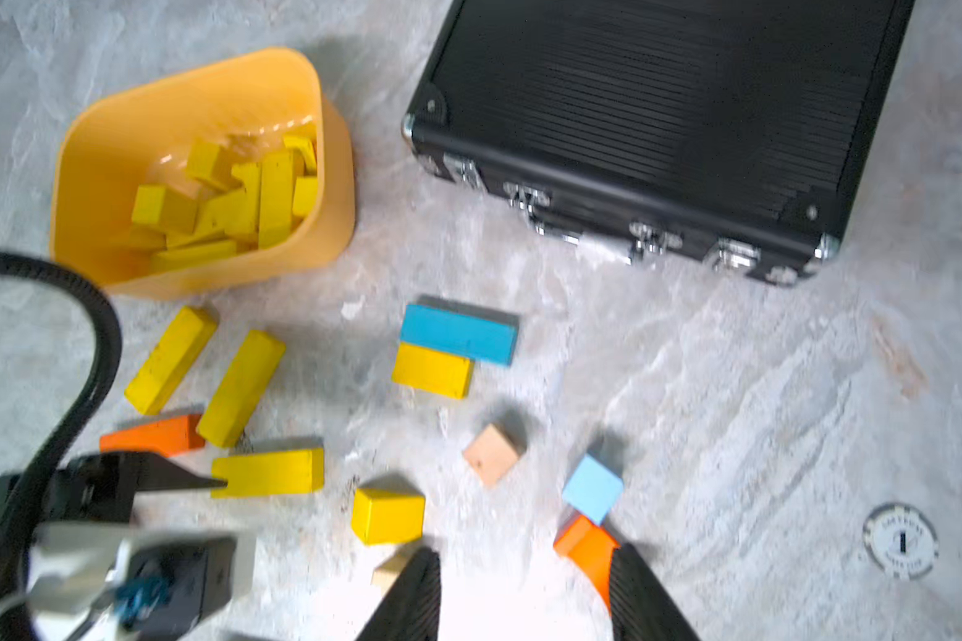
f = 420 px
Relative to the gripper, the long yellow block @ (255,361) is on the left.
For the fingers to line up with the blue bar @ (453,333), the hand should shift 4.7 centimetres to the left.
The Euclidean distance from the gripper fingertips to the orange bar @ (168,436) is 38.1 centimetres.
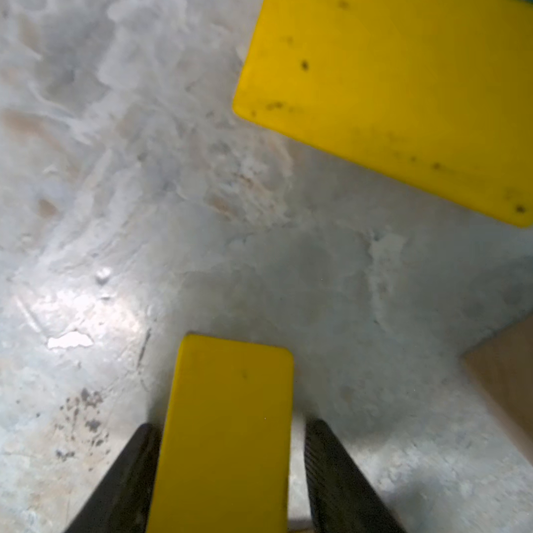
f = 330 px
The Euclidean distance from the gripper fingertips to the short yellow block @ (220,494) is 2.1 centimetres.
